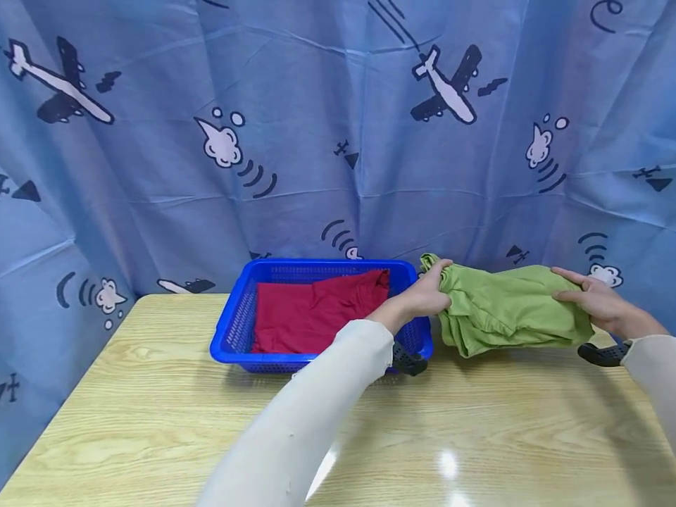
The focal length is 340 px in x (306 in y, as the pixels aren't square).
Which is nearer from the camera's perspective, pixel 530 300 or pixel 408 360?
pixel 408 360

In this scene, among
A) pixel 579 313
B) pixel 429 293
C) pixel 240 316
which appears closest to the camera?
pixel 429 293

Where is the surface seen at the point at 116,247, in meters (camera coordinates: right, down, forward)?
(-0.452, -0.014, 0.736)

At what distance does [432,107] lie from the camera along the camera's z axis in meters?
0.57

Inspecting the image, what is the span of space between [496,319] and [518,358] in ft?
0.42

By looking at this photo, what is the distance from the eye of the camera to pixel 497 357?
0.63 m

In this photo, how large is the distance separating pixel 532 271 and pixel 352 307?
349 mm

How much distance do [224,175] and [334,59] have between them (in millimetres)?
286

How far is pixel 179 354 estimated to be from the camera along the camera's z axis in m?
0.66

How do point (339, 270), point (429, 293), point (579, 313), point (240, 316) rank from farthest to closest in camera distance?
1. point (339, 270)
2. point (240, 316)
3. point (579, 313)
4. point (429, 293)

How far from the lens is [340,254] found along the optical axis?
0.74 metres

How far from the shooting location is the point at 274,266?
0.73 metres

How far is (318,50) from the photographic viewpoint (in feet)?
1.69

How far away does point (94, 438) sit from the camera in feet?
1.74

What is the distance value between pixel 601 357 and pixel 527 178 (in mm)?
380

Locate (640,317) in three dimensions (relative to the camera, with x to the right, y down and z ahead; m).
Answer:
(0.403, 0.094, 0.416)

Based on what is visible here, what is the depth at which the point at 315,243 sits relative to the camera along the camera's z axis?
2.393 feet

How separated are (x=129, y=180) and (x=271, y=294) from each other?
13.66 inches

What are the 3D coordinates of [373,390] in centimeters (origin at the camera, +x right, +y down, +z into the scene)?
(6.2, 26.7, 58.7)

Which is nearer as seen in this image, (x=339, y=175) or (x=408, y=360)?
(x=408, y=360)

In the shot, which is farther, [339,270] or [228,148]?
[339,270]

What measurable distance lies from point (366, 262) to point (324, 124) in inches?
12.22

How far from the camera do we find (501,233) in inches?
27.50
